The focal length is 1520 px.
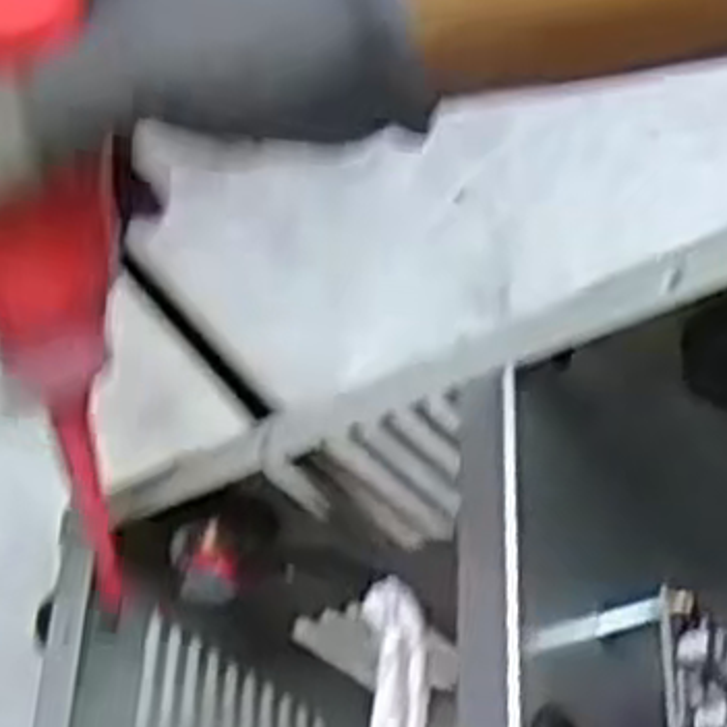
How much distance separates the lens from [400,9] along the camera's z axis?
36.8 cm

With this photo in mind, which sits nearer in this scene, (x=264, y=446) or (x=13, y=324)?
(x=13, y=324)

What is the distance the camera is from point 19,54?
0.339m

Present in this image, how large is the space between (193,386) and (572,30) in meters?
0.332

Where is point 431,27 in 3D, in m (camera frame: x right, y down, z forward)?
(0.016, -0.079, 0.373)

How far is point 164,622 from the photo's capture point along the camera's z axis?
19.33 inches

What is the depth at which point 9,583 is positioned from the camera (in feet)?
2.038

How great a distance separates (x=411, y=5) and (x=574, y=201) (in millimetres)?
371

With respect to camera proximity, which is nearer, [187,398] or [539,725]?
[539,725]

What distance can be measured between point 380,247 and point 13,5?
0.372m

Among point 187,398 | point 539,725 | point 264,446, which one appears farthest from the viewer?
point 187,398

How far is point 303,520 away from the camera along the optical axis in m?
0.462

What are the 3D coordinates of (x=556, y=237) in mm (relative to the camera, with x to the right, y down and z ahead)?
(89, -58, 728)

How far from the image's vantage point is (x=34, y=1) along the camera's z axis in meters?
0.347

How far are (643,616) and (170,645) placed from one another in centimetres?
18.3

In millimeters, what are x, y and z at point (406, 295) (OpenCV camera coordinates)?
(20, -31, 709)

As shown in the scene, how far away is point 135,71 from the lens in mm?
350

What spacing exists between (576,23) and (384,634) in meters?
0.163

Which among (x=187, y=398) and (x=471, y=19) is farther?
(x=187, y=398)

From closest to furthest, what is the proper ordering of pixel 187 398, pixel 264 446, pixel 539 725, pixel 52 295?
pixel 539 725 < pixel 52 295 < pixel 264 446 < pixel 187 398

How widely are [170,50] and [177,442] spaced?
0.332 metres

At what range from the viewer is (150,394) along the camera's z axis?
0.667 metres

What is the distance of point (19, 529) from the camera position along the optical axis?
2.069 ft
